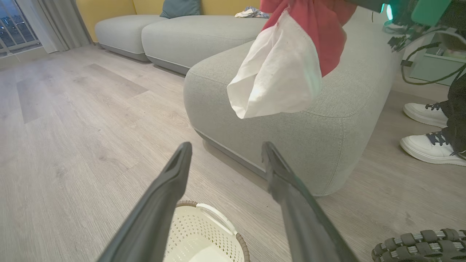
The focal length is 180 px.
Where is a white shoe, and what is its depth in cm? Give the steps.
Pixel: (427, 114)
Edge pixels: (423, 123), (428, 104)
Size in the image = √((428 - 423)² + (123 - 104)²) = 20 px
Physical size ≈ 9.2 cm
Depth = focal length · physical size / size in the image = 180 · 9.2 / 20 = 82.8 cm
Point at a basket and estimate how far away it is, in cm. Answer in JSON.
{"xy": [206, 240], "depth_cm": 46.8}
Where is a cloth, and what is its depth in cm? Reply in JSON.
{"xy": [251, 12], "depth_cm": 124.7}
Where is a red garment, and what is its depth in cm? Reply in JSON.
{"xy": [321, 15], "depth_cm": 18.6}
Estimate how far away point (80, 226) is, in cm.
53.7
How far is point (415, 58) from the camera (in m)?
1.137
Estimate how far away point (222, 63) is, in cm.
55.1
